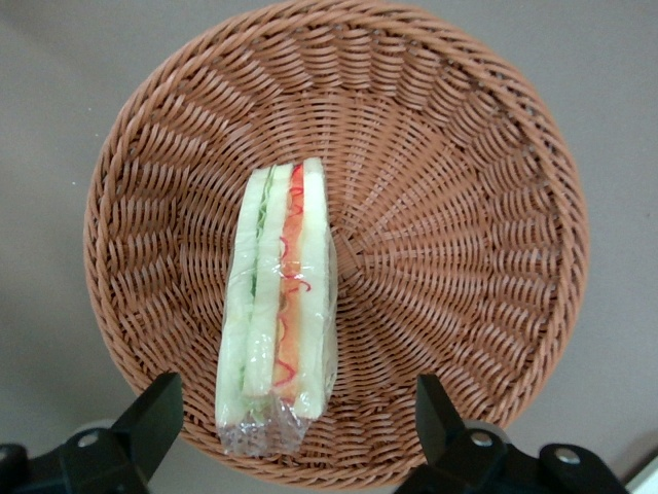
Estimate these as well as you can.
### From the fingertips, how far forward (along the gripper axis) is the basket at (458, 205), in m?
0.108

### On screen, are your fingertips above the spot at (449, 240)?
no

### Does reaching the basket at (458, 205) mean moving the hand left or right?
right

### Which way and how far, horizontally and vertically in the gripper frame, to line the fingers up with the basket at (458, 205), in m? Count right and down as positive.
0.095, -0.066

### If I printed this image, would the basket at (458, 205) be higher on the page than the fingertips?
yes

